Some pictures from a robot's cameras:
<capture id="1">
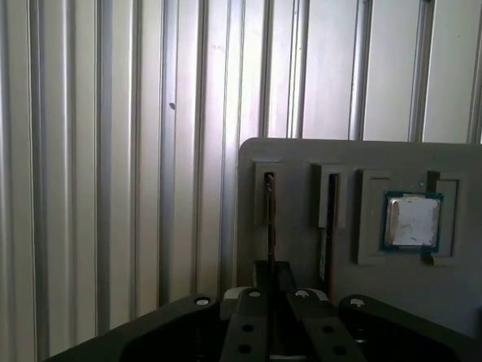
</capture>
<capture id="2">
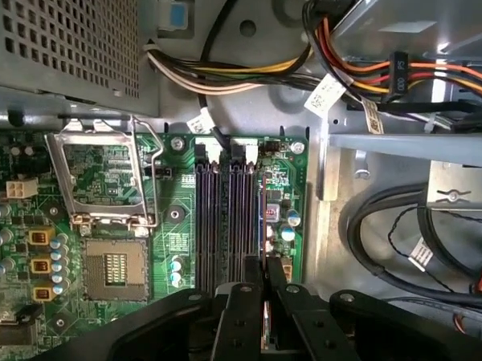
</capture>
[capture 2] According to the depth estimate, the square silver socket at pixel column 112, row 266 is 0.200 m from the camera.
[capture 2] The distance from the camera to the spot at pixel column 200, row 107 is 0.189 m.
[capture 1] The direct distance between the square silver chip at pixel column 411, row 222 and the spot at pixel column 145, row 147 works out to 0.167 m.
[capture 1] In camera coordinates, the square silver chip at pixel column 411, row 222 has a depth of 0.186 m.
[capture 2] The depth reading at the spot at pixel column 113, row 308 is 0.205 m.
